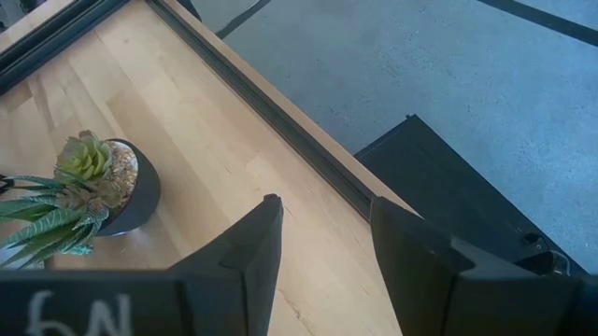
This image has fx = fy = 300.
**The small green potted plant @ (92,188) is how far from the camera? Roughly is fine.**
27 cm.

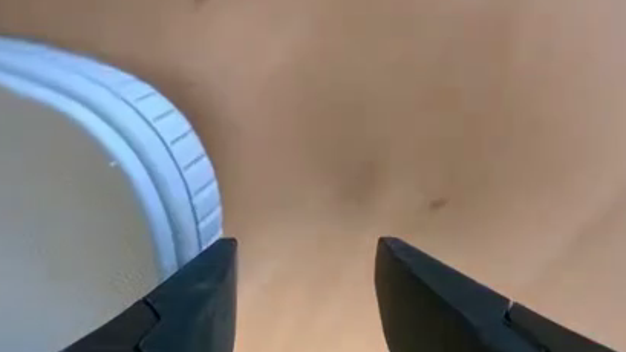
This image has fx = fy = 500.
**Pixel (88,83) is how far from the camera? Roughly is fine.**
11 cm.

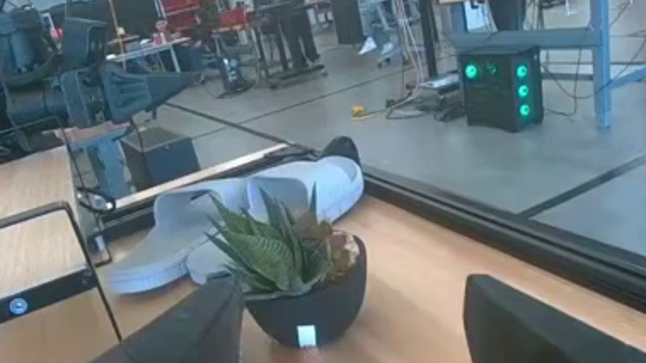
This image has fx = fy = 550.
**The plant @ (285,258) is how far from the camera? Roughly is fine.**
37 cm.

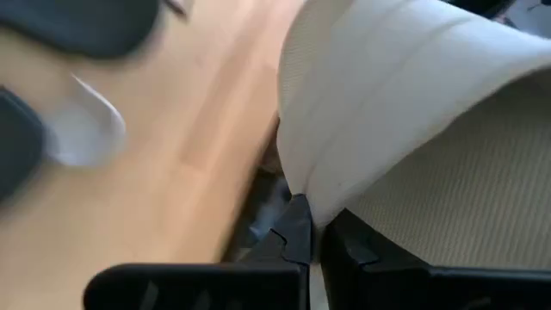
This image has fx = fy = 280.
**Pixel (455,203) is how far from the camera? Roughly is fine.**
13 cm.

